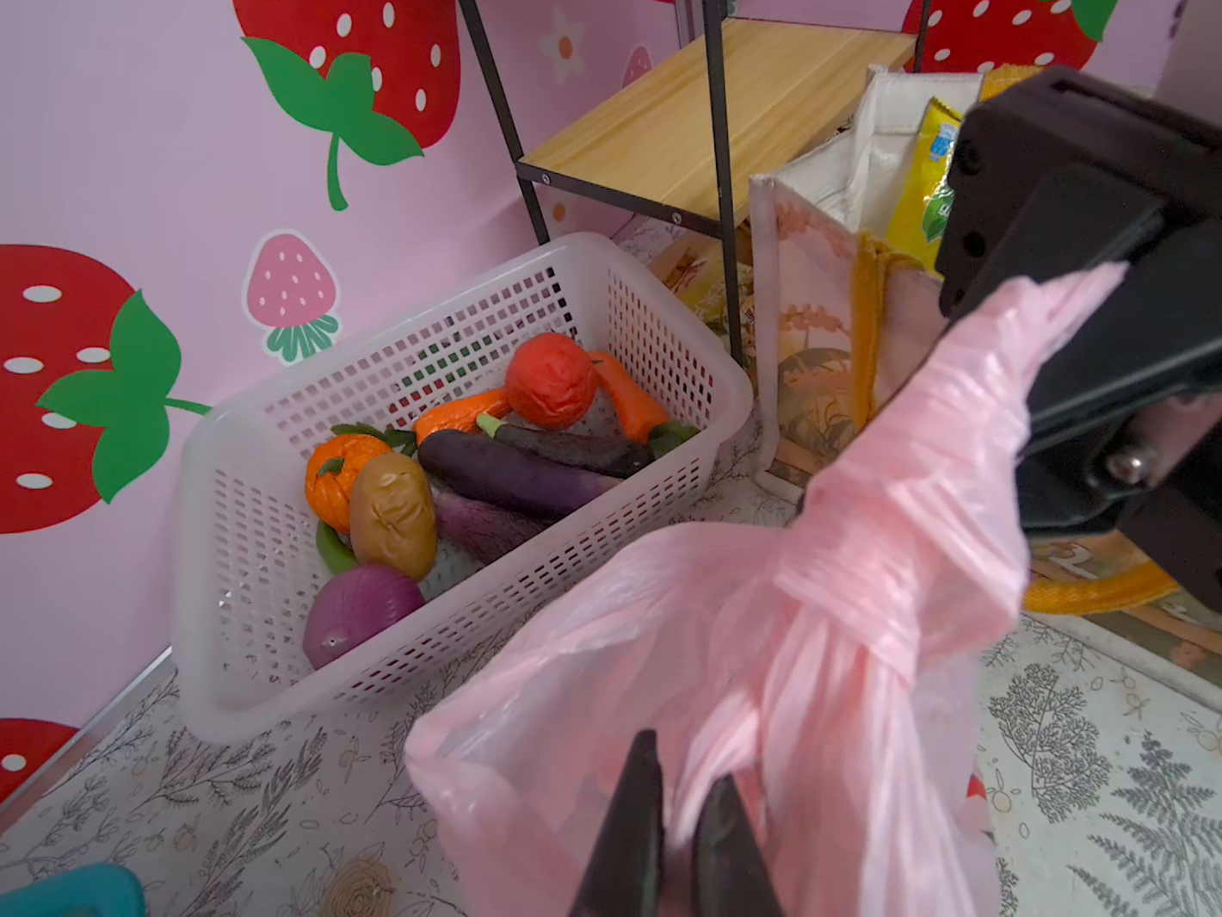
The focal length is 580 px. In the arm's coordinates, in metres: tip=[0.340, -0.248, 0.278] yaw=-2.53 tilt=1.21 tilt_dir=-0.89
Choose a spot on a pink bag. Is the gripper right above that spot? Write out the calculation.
Pink bag: pixel (791, 649)
Where the gripper would land: (779, 915)
Error right in the image ≈ 0.021 m
Error up in the image ≈ 0.006 m
Image right, in the arm's axes = (cos(yaw), sin(yaw)) = (cos(-2.53), sin(-2.53)) = (-0.819, -0.574)
Image up, in the arm's axes = (-sin(yaw), cos(yaw)) = (0.574, -0.819)
Move = error right * image right + error up * image up = 0.021 * (-0.819, -0.574) + 0.006 * (0.574, -0.819) = (-0.014, -0.017) m
Target = tip + move = (0.340, -0.248) + (-0.014, -0.017) = (0.326, -0.265) m
Distance to move = sqrt((-0.014)^2 + (-0.017)^2) = 0.022 m
Lined up (within 0.02 m)? 0.022 >= 0.02, so no
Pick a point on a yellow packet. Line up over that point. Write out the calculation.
Yellow packet: pixel (922, 208)
Where the gripper would land: (779, 915)
Error right in the image ≈ 0.137 m
Error up in the image ≈ 0.297 m
Image right, in the arm's axes = (cos(yaw), sin(yaw)) = (cos(-2.53), sin(-2.53)) = (-0.819, -0.574)
Image up, in the arm's axes = (-sin(yaw), cos(yaw)) = (0.574, -0.819)
Move = error right * image right + error up * image up = 0.137 * (-0.819, -0.574) + 0.297 * (0.574, -0.819) = (0.058, -0.322) m
Target = tip + move = (0.340, -0.248) + (0.058, -0.322) = (0.398, -0.570) m
Distance to move = sqrt(0.058^2 + (-0.322)^2) = 0.327 m
Lined up already (within 0.02 m)? 0.327 >= 0.02, so no
